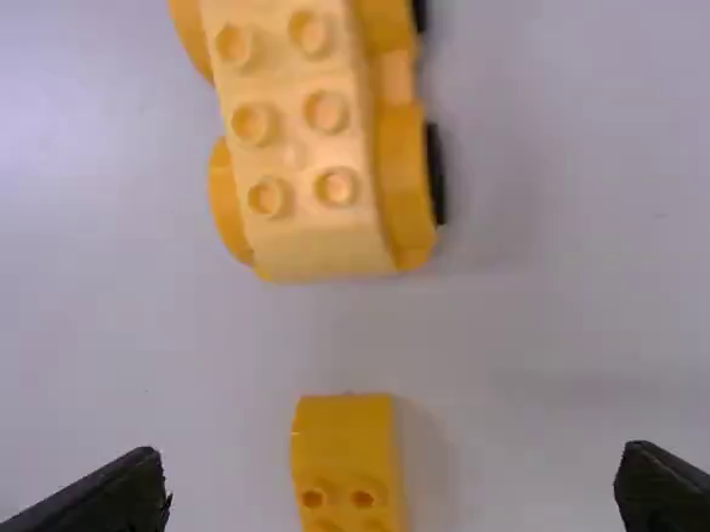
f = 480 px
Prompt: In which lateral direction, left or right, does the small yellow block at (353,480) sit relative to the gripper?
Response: left

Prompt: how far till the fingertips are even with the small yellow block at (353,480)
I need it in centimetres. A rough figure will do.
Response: 4

